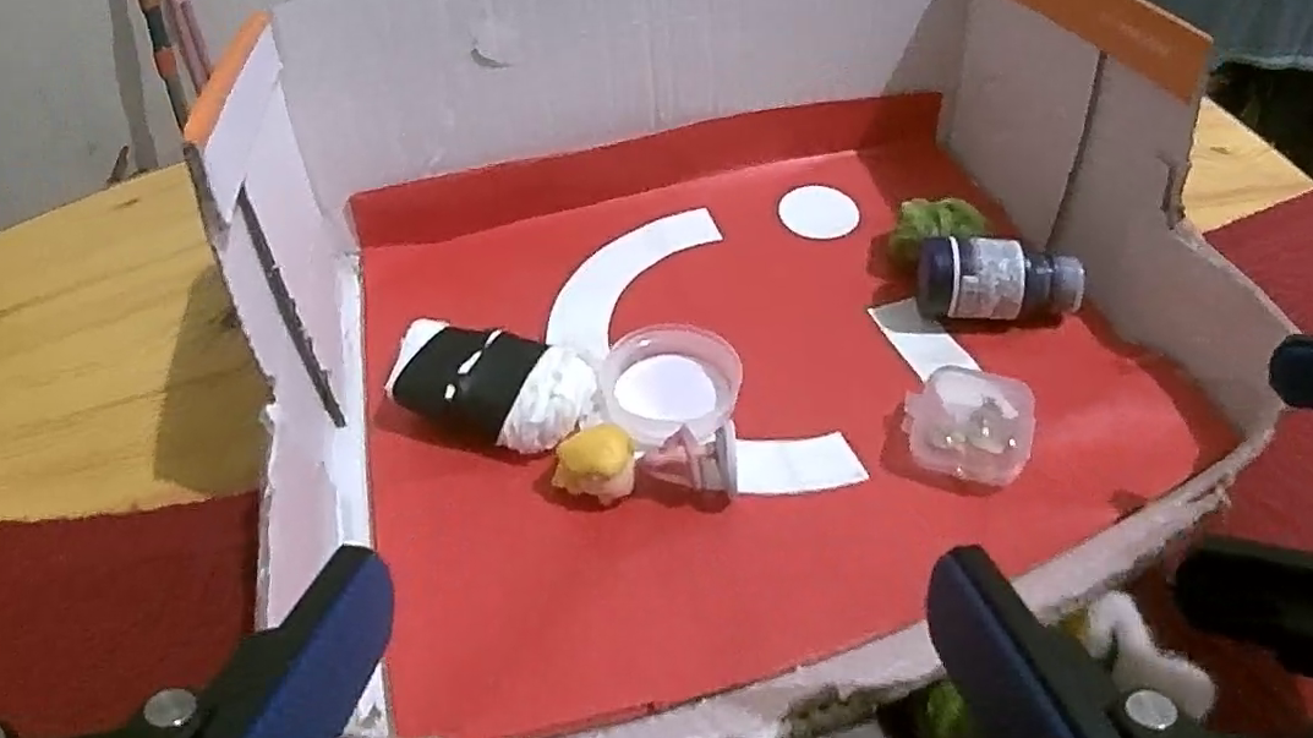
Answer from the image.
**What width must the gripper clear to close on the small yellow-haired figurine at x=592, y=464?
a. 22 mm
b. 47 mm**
a

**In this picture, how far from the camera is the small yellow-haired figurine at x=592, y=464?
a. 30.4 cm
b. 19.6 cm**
b

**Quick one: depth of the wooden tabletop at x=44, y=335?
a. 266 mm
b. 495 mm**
a

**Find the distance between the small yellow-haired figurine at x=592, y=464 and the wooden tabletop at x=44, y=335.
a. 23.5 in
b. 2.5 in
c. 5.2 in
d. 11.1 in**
d

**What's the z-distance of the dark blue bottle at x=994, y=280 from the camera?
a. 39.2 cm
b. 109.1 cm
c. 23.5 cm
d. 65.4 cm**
c

